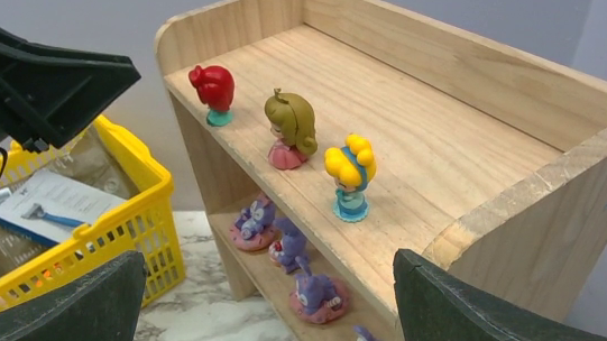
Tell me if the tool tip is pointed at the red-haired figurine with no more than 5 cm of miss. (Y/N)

N

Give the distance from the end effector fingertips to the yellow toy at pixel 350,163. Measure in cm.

12.9 cm

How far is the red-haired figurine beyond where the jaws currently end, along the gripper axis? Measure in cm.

22.8 cm

